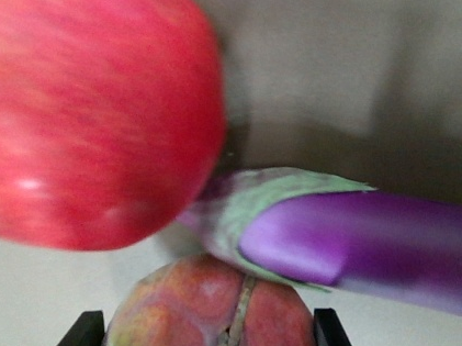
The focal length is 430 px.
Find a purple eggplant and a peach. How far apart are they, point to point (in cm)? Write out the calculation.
Purple eggplant: at (443, 255), depth ≈ 11.8 cm
Peach: at (171, 344), depth ≈ 11.8 cm
Difference in the image plane ≈ 8.0 cm
Depth difference = 11.8 - 11.8 = 0.0 cm
Distance = √(difference in the image plane² + depth difference²) = √(8.0² + 0.0²) = 8.0 cm
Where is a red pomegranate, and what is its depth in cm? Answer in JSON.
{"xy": [49, 80], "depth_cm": 7.2}
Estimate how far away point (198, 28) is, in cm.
9.2
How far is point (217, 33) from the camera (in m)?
0.127
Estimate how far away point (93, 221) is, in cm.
8.2
